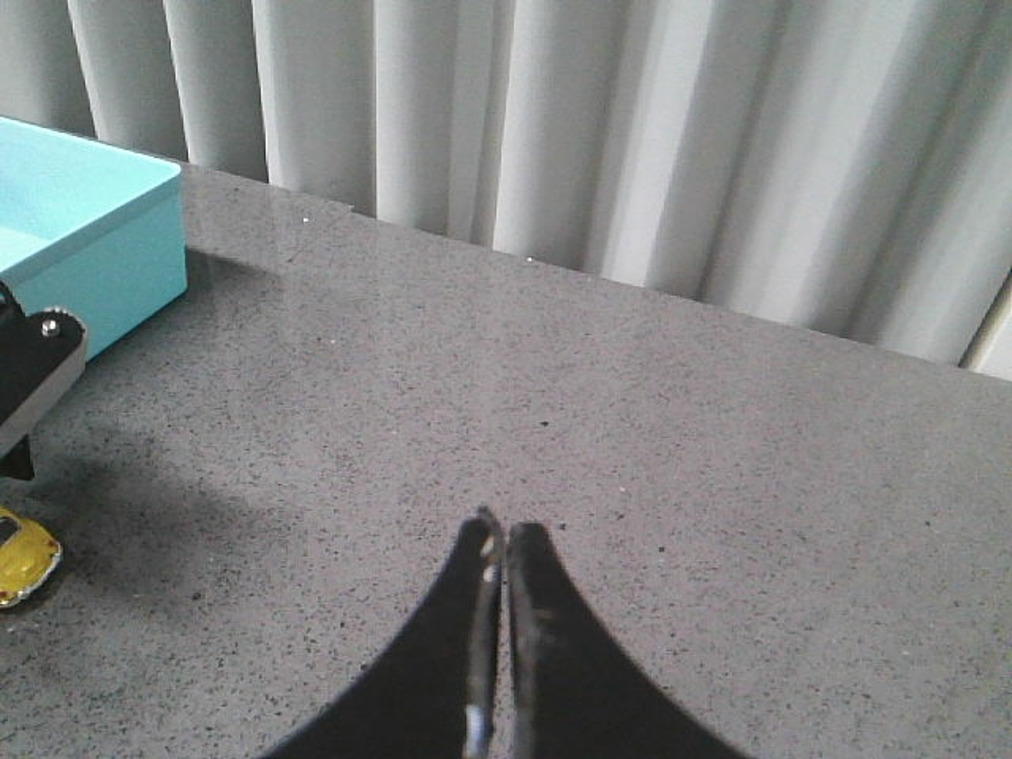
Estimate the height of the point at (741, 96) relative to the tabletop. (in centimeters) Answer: 16.9 cm
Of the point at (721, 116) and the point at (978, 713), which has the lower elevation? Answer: The point at (978, 713)
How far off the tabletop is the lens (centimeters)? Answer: 35.8 cm
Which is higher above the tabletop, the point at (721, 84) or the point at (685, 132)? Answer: The point at (721, 84)
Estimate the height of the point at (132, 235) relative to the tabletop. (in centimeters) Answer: 7.8 cm
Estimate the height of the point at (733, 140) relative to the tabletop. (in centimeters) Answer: 13.5 cm
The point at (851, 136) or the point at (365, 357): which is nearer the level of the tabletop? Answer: The point at (365, 357)
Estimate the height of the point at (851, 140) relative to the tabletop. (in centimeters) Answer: 15.8 cm
